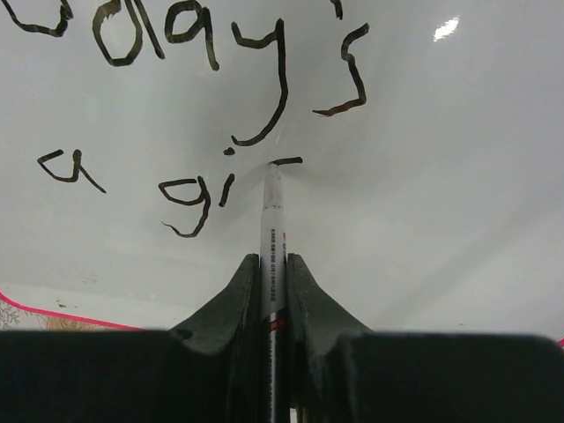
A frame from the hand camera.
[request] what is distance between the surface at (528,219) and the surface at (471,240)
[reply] roughly 2.8cm
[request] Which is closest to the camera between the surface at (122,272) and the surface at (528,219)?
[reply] The surface at (528,219) is the nearer one.
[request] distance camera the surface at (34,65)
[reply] I'd say 14.9cm.
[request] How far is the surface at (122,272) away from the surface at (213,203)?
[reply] 10.2cm
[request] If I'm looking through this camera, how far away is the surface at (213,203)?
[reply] The surface at (213,203) sits about 19.8cm away.
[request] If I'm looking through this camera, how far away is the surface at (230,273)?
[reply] Close to 24.2cm.
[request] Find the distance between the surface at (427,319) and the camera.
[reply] It's about 26.2cm away.
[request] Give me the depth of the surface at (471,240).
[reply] 20.2cm from the camera.
